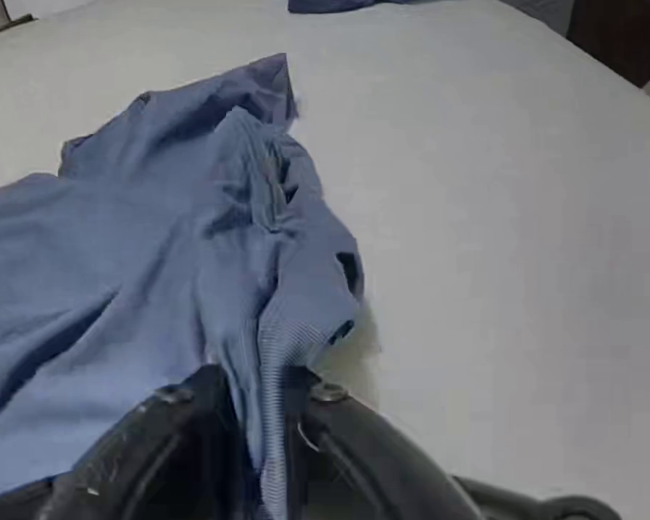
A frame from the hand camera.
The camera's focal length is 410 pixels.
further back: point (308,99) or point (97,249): point (308,99)
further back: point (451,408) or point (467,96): point (467,96)
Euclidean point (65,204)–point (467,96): 14 inches
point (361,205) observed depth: 10 inches
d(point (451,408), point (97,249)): 8 inches
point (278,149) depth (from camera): 11 inches
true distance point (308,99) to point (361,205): 6 inches
